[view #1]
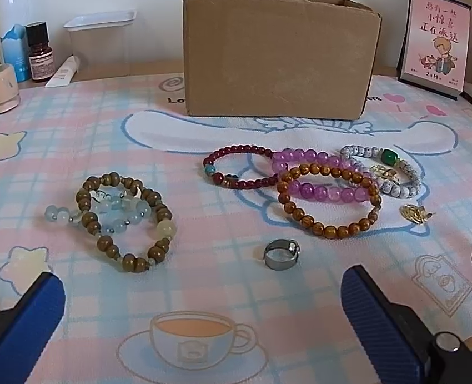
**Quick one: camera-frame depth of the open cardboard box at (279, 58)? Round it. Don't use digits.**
Eleven inches.

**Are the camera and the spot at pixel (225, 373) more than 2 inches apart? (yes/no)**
Yes.

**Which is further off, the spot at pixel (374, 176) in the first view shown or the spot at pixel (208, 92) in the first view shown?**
The spot at pixel (208, 92) in the first view shown.

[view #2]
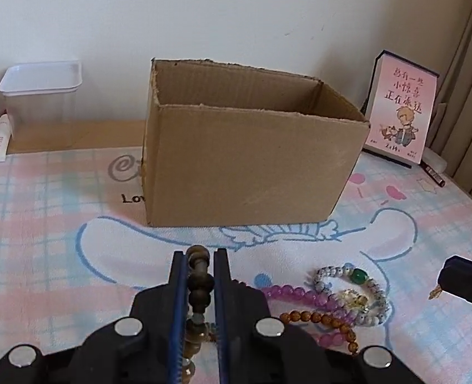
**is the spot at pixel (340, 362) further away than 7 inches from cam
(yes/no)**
No.

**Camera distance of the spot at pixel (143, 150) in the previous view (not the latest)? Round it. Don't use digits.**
Ten inches.

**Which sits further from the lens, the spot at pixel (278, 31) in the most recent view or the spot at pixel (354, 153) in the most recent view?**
The spot at pixel (278, 31) in the most recent view.

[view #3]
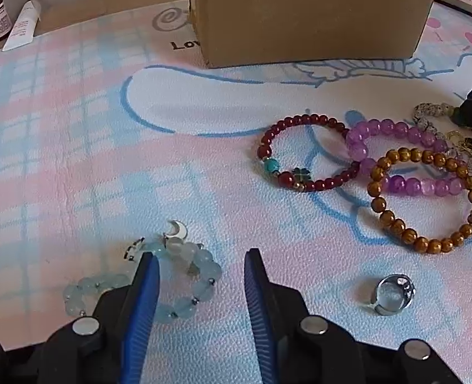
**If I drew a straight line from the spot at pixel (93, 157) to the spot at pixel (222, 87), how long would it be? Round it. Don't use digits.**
Four inches.

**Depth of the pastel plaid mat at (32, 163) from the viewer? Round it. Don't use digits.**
Seven inches.

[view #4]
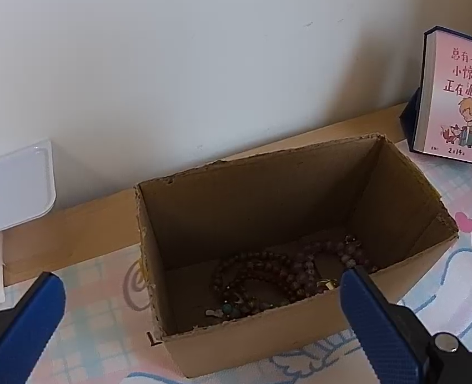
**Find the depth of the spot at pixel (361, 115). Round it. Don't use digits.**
Nineteen inches.

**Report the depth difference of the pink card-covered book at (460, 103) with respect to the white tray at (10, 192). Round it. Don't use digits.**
Three inches.

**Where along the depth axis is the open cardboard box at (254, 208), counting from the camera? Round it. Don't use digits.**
Ten inches.

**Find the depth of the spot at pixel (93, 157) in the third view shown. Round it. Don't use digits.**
Seven inches.

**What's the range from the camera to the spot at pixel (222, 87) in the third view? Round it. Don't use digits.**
Eight inches.

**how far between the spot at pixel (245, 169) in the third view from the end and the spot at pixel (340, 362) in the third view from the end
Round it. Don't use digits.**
Eight inches.

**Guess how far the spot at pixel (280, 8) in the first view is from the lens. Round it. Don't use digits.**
Ten inches.

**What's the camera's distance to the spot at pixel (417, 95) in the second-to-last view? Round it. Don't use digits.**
Nine inches.

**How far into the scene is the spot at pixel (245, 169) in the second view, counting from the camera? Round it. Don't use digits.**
Ten inches.

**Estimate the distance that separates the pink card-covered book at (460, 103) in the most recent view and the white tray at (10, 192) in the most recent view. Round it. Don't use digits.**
Nineteen inches.

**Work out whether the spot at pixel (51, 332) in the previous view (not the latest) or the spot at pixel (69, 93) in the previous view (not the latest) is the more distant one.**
The spot at pixel (69, 93) in the previous view (not the latest).

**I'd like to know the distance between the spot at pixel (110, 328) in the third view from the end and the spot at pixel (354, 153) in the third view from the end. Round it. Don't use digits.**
Ten inches.

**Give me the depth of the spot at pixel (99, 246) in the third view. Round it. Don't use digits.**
Six inches.

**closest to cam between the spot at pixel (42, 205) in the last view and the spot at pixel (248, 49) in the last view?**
The spot at pixel (42, 205) in the last view.

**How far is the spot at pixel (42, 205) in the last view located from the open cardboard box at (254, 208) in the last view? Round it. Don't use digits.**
Six inches.

